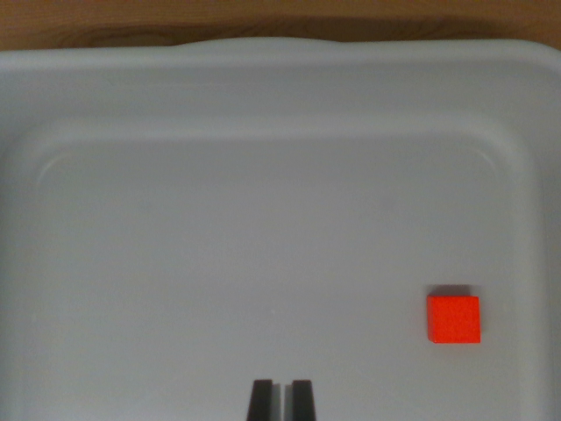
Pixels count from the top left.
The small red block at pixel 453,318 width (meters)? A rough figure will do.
0.05 m
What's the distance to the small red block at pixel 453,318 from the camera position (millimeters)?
510 mm
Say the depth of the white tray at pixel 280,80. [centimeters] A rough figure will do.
48 cm
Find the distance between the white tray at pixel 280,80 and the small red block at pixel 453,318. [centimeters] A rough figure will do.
27 cm
